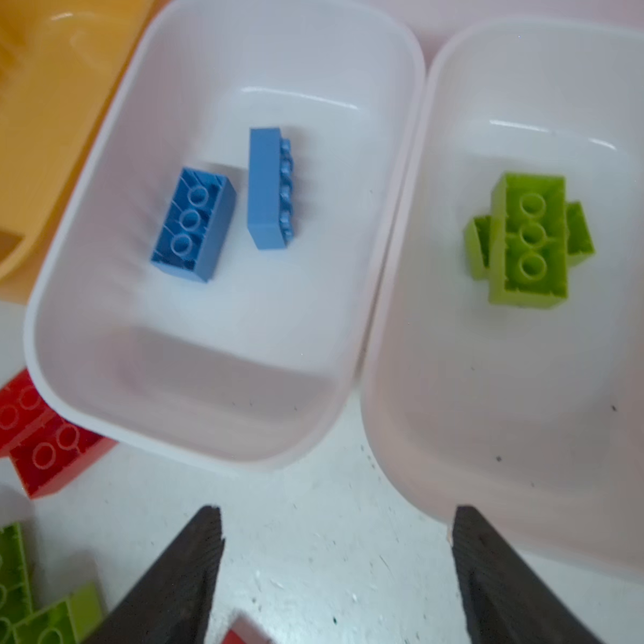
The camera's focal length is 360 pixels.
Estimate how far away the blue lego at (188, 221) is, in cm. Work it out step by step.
True size ≈ 3.8 cm
Edges: (167, 214), (226, 234)
Apparent size = √((226 − 167)² + (234 − 214)²) = 62 px
Depth = focal length × true size ÷ apparent size = 360 × 3.8 ÷ 62 = 22.1 cm
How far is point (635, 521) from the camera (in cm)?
17.3
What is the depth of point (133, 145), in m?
0.209
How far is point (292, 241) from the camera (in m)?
0.240
